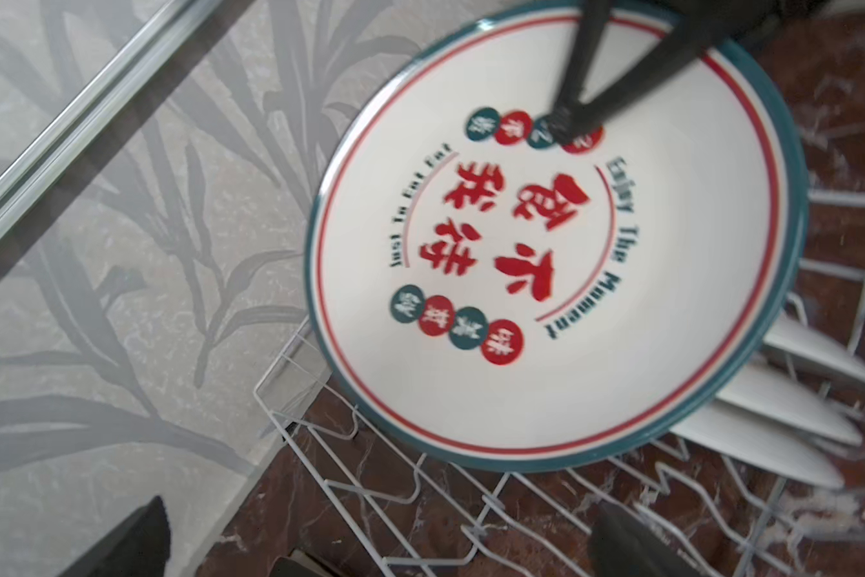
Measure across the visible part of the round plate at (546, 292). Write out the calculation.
True size ≈ 19.4 cm
Edges: (322, 183), (782, 300)
Size in the image = sqrt((782 - 322)^2 + (300 - 183)^2) = 475 px
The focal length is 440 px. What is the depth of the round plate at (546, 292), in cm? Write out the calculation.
Depth = focal length * true size / size in the image = 440 * 19.4 / 475 = 18.0 cm
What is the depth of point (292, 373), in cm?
61.0
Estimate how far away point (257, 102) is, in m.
0.50
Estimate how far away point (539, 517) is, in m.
0.36
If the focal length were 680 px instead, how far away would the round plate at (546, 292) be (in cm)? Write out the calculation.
Depth = focal length * true size / size in the image = 680 * 19.4 / 475 = 27.8 cm
